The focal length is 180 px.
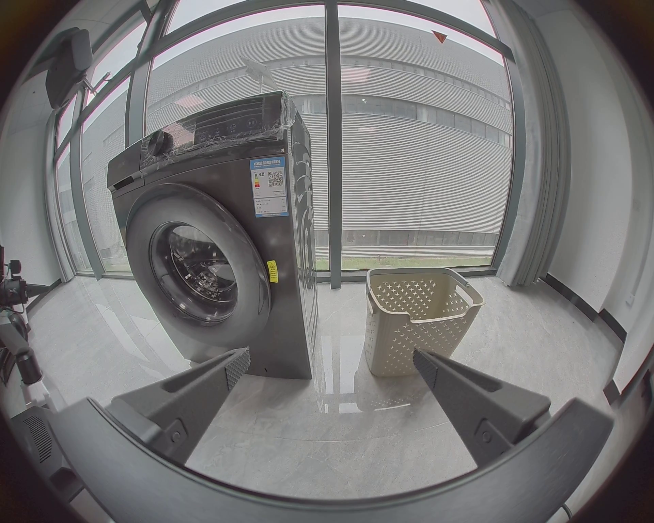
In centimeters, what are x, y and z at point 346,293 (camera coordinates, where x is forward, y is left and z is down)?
(110.7, -12.0, 20.2)

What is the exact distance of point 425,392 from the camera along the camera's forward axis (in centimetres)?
49.9

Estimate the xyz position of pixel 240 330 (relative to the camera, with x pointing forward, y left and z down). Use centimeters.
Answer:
(47.1, 25.5, 20.6)

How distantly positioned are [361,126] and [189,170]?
908 mm

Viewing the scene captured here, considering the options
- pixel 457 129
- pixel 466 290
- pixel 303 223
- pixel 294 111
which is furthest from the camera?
pixel 457 129

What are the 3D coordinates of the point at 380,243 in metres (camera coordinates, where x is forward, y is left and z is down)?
(1.142, -0.355, -0.120)

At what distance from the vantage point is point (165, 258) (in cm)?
40.8

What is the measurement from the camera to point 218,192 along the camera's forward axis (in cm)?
30.4

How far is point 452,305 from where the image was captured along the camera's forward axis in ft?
1.984

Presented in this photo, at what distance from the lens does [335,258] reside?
1.067m

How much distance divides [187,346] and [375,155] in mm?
1306

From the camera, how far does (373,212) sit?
1046 mm

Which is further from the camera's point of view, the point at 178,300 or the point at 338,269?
the point at 338,269

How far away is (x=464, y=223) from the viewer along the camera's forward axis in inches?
42.61

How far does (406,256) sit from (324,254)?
583 mm

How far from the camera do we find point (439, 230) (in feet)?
3.626

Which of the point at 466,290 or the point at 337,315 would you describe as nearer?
the point at 466,290

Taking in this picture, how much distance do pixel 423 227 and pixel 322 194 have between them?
0.710m

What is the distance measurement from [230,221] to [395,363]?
2.130 feet

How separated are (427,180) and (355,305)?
889mm

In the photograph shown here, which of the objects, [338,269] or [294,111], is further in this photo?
[338,269]

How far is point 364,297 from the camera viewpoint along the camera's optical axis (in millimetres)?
1062

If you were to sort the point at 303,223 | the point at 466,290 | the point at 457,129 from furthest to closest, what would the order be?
the point at 457,129 → the point at 466,290 → the point at 303,223
